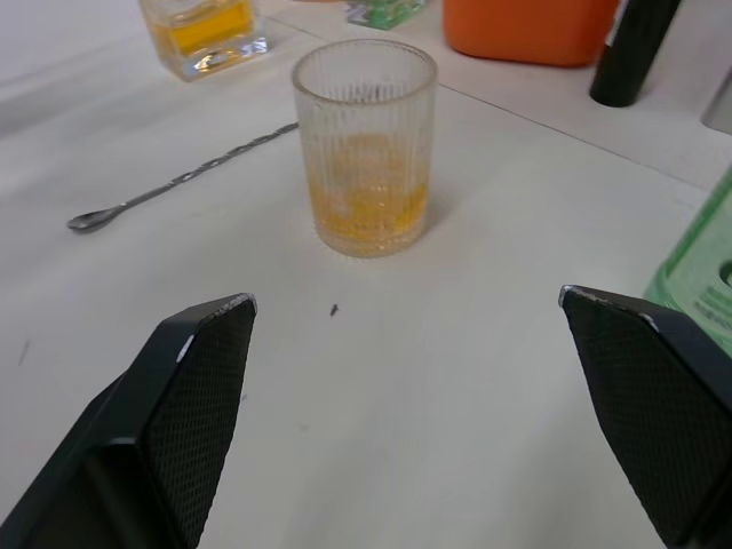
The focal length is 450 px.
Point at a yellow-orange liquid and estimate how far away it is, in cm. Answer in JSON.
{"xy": [370, 193], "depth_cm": 22.5}
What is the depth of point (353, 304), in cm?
23.5
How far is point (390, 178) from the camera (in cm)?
22.1
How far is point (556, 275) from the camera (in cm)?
24.1
